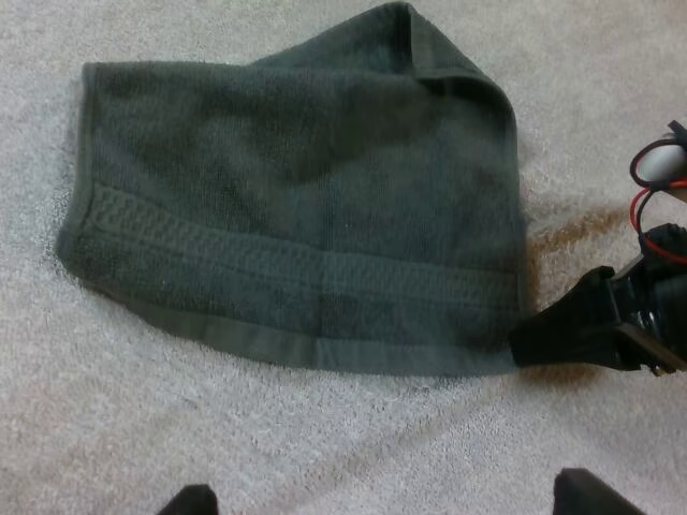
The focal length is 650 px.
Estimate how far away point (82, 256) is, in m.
0.327
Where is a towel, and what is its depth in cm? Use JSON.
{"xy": [301, 215], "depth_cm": 37.2}
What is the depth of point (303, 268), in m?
0.362
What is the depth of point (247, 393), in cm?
33.1
